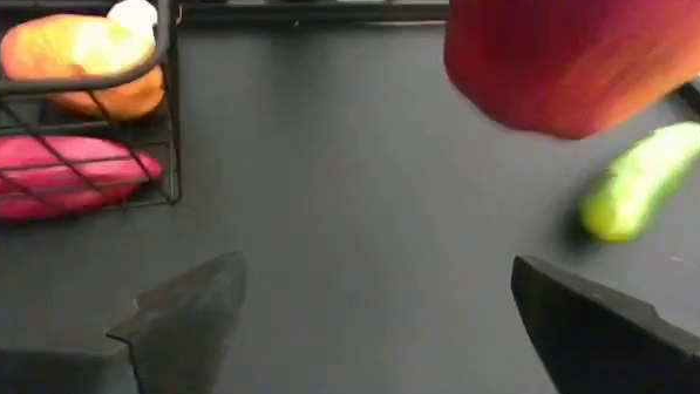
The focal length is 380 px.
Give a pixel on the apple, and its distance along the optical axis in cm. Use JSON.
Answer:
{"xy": [569, 54], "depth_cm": 8.6}

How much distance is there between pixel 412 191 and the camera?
271mm

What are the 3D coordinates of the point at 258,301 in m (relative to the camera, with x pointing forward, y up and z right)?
(0.213, -0.059, -0.052)

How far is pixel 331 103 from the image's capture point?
0.31 m

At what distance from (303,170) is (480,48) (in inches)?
7.19

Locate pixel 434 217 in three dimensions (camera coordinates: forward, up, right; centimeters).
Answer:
(26.2, -1.4, 5.8)

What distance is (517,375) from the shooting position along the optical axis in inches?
8.30

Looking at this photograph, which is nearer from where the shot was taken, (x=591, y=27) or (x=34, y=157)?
(x=591, y=27)

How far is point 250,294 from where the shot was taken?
215mm

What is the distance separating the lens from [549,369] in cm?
9.0

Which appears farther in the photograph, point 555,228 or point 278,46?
point 278,46

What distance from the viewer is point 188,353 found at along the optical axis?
0.07m

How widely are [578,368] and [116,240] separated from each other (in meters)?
0.23

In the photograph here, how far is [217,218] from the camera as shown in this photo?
0.24 meters

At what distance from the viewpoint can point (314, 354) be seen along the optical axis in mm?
202

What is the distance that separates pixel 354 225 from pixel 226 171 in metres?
0.10

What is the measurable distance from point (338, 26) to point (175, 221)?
0.24 metres

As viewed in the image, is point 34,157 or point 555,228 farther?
point 555,228
